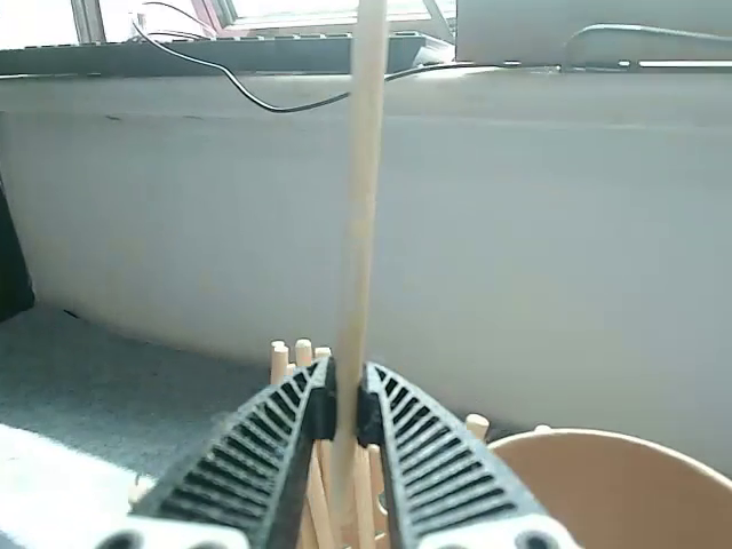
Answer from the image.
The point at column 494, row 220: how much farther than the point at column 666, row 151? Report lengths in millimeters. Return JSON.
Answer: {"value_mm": 62}
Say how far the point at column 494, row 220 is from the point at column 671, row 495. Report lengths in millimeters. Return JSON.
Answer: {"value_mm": 246}
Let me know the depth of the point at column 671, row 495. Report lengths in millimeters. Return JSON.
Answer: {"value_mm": 129}
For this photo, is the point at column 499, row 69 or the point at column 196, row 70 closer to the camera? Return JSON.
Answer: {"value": "point at column 499, row 69"}
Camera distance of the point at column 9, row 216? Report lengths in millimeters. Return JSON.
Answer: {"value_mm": 608}
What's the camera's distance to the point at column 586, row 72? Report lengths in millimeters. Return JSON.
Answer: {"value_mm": 279}
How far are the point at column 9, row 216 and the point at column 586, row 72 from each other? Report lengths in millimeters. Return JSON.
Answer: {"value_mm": 640}
